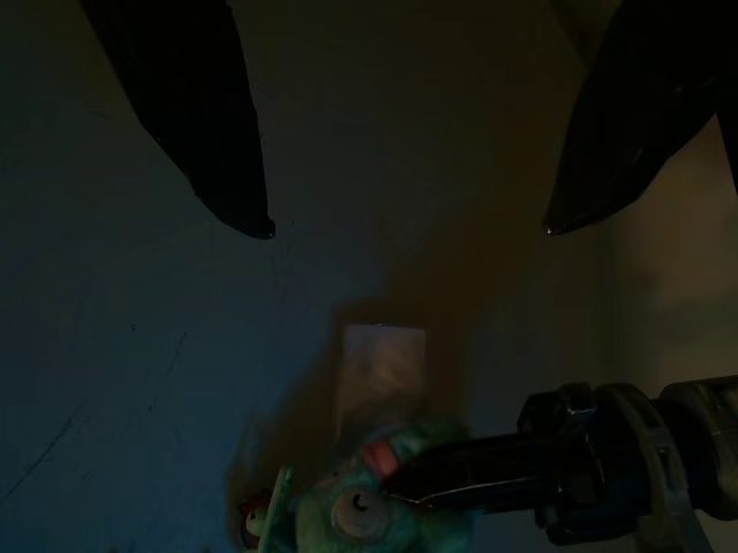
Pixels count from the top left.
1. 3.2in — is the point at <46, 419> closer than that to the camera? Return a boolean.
False
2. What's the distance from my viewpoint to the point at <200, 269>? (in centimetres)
It's about 24.2cm away.
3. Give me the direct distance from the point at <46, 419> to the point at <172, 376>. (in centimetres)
Looks like 5.3cm.
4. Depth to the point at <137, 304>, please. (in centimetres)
Maybe 21.8cm.
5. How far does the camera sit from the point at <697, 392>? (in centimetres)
It's roughly 20.2cm from the lens.
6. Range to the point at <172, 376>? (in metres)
0.224m.
